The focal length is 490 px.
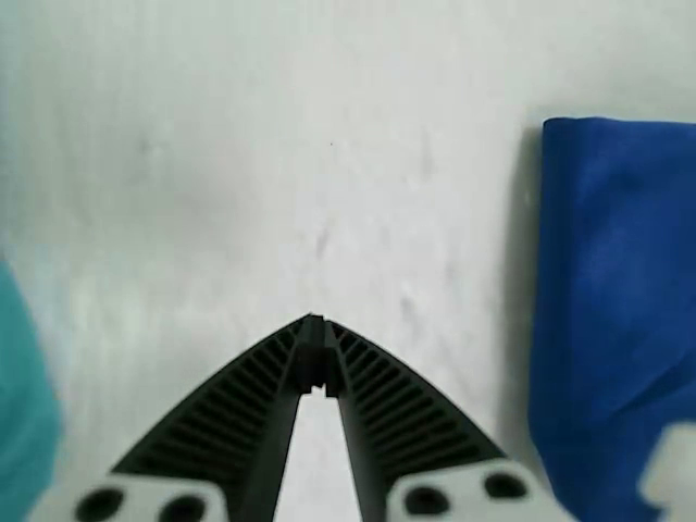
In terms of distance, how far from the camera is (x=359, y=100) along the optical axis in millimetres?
165

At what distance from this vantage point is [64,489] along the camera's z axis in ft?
0.232

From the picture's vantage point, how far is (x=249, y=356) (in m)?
0.111

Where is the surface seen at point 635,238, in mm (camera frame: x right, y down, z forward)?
(91, -7, 157)

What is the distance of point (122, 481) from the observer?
7.4 centimetres

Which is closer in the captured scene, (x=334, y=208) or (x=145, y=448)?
(x=145, y=448)

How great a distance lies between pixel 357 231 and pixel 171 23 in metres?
0.091

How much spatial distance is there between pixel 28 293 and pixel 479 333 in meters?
0.160

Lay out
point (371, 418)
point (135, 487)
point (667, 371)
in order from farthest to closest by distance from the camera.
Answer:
point (667, 371) → point (371, 418) → point (135, 487)

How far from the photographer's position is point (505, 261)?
0.571 ft

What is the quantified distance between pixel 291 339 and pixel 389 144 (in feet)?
0.262

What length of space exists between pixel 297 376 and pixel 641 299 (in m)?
0.115

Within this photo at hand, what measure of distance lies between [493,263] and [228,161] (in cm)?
9.9

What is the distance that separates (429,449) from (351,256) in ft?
0.313

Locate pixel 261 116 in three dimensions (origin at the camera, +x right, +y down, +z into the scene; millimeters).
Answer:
(-29, -48, 165)

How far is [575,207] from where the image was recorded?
0.154 m

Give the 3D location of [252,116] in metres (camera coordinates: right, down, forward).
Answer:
(-0.032, -0.048, 0.165)

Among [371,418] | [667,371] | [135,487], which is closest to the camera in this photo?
[135,487]

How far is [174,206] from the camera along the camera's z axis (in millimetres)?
169

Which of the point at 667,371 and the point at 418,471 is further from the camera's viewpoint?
the point at 667,371

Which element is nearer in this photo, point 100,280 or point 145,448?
point 145,448

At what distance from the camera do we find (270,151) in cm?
16.7

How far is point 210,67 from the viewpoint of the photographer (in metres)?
0.163
